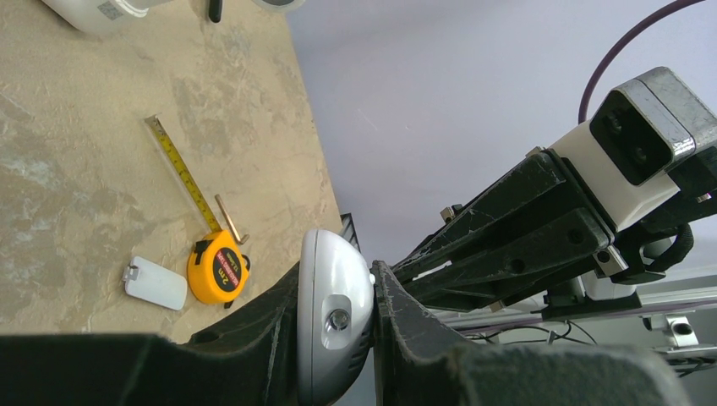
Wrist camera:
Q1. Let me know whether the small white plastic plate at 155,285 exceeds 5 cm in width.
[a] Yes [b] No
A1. [b] No

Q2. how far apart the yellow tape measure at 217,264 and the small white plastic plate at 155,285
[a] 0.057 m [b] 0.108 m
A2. [a] 0.057 m

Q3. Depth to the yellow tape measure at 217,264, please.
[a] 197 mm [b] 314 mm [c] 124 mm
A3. [b] 314 mm

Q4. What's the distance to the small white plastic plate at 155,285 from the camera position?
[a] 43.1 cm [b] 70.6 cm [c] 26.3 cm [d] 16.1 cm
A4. [c] 26.3 cm

